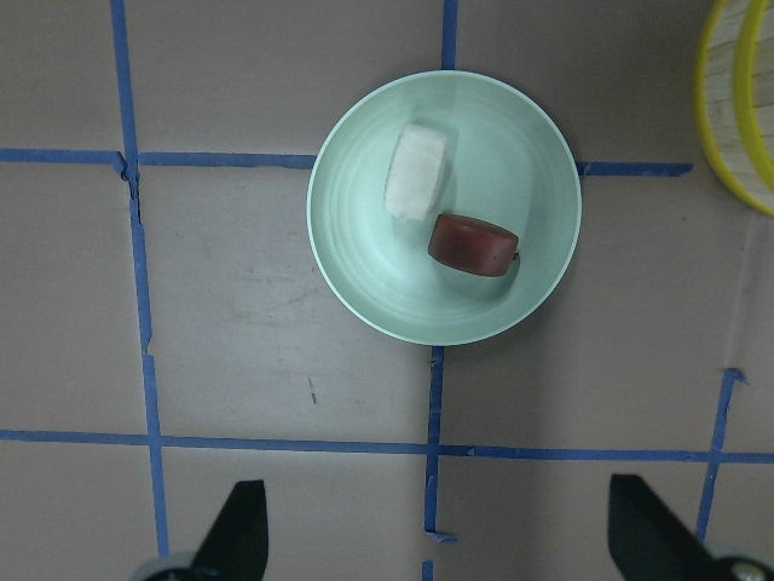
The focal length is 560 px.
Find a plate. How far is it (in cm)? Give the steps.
Pixel: (512, 174)
Edge pixels: (307, 208), (579, 208)
Span in the image = 579 - 307 = 272 px
True span ≈ 19.9 cm
Distance from the camera = focal length · true span / span in the image = 560 · 19.9 / 272 = 41.0 cm
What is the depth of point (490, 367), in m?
0.46
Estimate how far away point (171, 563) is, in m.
0.52
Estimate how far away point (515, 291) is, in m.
0.43
